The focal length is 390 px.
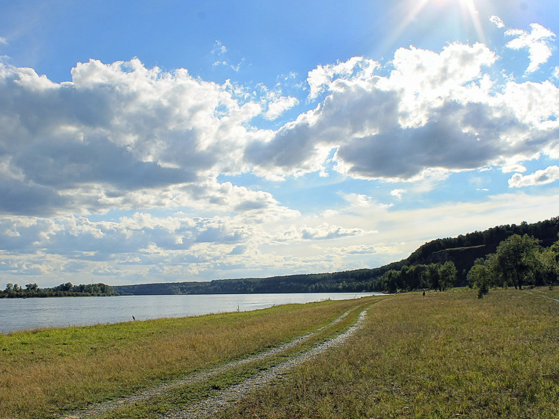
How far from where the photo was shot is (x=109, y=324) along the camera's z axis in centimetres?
4644

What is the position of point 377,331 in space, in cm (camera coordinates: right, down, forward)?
(597, 761, 2455)

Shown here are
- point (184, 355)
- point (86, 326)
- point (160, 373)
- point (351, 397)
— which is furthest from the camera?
point (86, 326)

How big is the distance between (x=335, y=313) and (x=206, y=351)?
26204 mm

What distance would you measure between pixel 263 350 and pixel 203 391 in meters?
8.36

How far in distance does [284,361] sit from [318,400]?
21.4 ft

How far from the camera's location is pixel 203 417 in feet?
32.2

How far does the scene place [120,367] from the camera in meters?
16.5

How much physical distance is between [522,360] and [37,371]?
1947cm

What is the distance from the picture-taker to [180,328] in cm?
3700

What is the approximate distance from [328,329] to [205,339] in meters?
9.14

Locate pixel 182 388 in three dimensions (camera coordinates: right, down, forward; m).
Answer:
(-3.33, 6.13, 12.78)

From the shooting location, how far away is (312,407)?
1015 centimetres

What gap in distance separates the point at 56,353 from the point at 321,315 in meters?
24.9

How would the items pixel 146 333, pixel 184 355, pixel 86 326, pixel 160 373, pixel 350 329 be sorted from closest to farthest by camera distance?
pixel 160 373 < pixel 184 355 < pixel 350 329 < pixel 146 333 < pixel 86 326

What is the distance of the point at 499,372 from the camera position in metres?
12.3

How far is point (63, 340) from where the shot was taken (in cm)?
3098

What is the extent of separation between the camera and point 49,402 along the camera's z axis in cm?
1141

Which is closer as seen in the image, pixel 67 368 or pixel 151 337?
pixel 67 368

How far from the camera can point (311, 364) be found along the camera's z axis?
51.1 ft

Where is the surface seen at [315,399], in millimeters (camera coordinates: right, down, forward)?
(963, 5351, 10872)

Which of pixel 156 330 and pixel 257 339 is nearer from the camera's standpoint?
pixel 257 339

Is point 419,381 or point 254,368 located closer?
point 419,381
